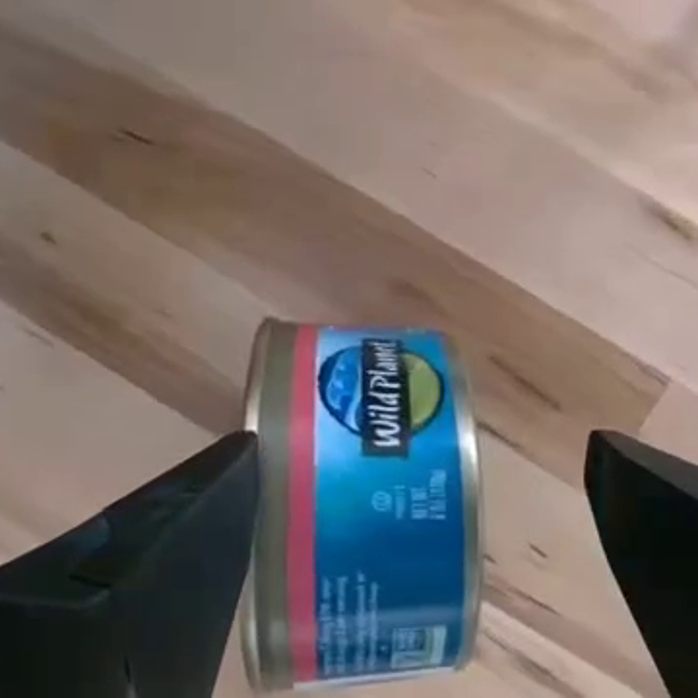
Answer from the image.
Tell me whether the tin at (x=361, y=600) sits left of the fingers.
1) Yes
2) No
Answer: 1
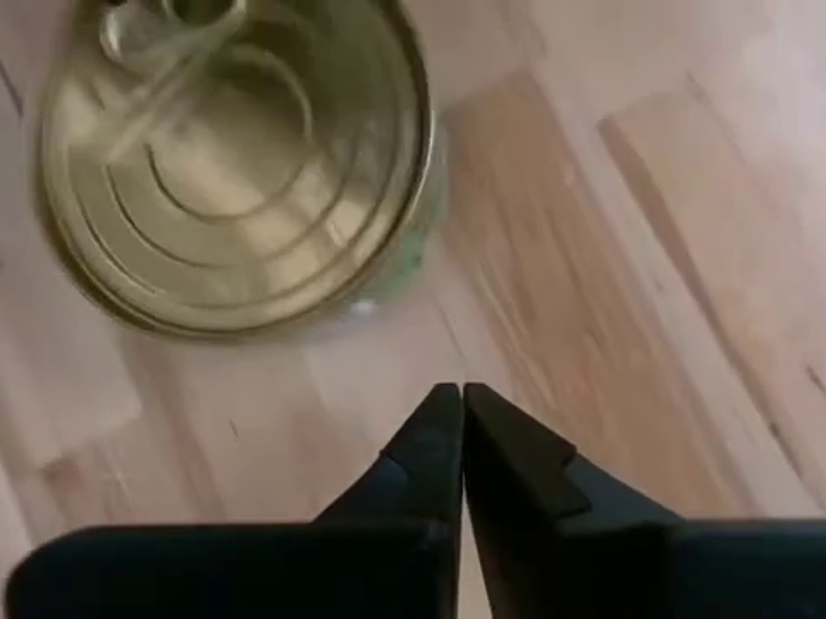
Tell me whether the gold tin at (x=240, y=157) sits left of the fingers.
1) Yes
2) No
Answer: 1
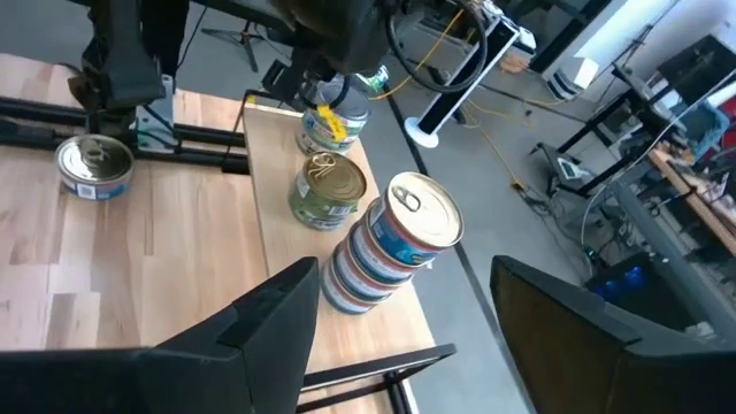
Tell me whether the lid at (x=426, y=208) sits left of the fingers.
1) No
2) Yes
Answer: 1
